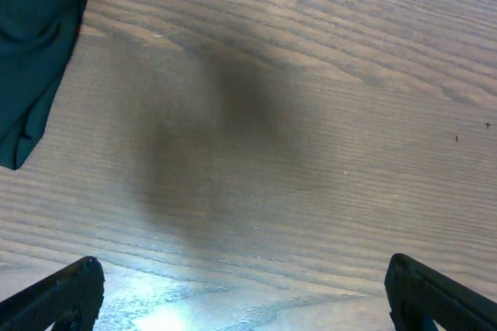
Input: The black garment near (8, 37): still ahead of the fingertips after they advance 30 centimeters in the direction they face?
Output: nope
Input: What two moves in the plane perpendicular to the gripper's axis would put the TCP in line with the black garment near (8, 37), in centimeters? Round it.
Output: left 16 centimeters, up 6 centimeters
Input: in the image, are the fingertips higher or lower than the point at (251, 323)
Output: higher
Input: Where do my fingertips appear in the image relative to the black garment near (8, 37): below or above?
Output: below
